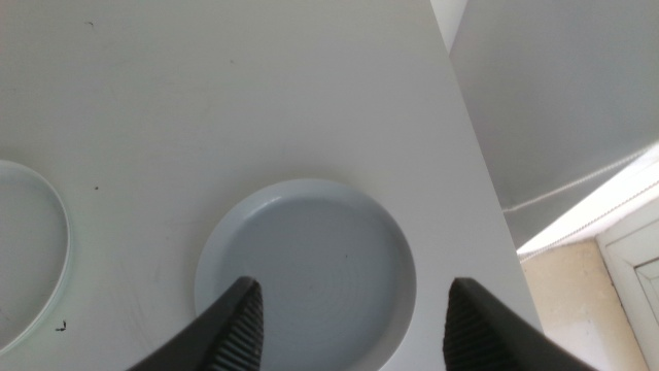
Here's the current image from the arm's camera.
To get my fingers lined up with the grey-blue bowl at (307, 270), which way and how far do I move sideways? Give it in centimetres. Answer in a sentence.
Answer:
The left/right displacement of the grey-blue bowl at (307, 270) relative to the tool tip is 2.8 centimetres left.
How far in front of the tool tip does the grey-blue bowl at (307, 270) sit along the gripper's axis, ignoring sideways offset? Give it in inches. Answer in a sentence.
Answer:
Looking down the gripper's axis, the fingertips are behind the grey-blue bowl at (307, 270) by 10.3 inches.
